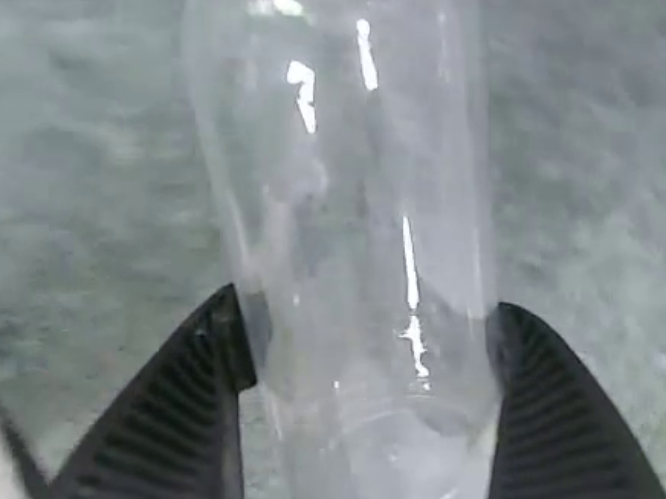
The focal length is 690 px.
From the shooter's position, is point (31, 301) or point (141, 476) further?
point (31, 301)

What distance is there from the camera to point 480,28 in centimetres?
18.5

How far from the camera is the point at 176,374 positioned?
0.358ft

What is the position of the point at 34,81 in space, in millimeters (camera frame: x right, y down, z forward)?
(-76, -43, 183)

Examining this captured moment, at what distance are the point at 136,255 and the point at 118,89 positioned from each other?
0.05m

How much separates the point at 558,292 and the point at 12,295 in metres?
0.16

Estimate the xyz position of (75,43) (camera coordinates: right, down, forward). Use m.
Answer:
(-0.065, -0.053, 0.180)

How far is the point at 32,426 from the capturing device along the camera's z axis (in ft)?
0.71

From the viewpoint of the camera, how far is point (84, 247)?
0.20 metres

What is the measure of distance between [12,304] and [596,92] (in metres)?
0.18

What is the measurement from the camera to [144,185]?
0.19m

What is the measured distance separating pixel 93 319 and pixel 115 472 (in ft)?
0.41

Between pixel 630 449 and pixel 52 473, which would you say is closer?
pixel 630 449

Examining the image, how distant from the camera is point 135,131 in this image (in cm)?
18.9

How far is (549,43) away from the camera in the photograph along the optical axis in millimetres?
188

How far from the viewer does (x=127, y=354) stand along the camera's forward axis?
0.21 metres

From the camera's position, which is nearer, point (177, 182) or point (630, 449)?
point (630, 449)

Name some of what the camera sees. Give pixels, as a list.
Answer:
- capless bottle (338, 144)
